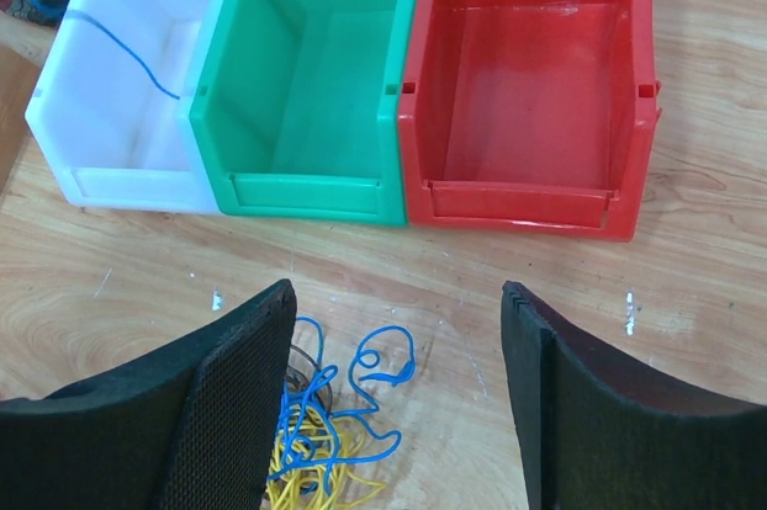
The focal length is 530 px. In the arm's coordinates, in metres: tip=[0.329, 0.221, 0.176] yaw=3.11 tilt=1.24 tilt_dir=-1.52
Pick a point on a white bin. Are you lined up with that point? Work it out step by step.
White bin: pixel (118, 186)
Spot straight below the gripper: (474, 360)
Offset right in the image: about -0.223 m
Offset up in the image: about 0.109 m
Image right, in the arm's axes = (cos(yaw), sin(yaw)) = (cos(3.11), sin(3.11)) = (-1.000, 0.032)
Image up, in the arm's axes = (-sin(yaw), cos(yaw)) = (-0.032, -1.000)
Move = offset right * image right + offset up * image up = -0.223 * (-1.000, 0.032) + 0.109 * (-0.032, -1.000) = (0.220, -0.116) m
Target = tip + move = (0.329, 0.221) + (0.220, -0.116) = (0.549, 0.105) m
Length of the move = sqrt(0.220^2 + (-0.116)^2) = 0.249 m
Lined up (within 0.02 m)? 0.249 >= 0.02, so no
